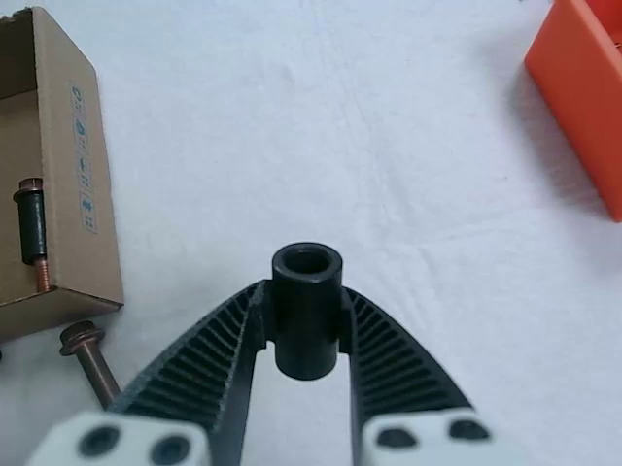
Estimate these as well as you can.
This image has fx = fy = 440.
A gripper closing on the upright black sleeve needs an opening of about 2.0 centimetres.
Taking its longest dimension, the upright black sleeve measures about 4.3 centimetres.
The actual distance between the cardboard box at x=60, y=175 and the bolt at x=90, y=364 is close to 8.9 centimetres.
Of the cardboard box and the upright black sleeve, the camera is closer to the upright black sleeve.
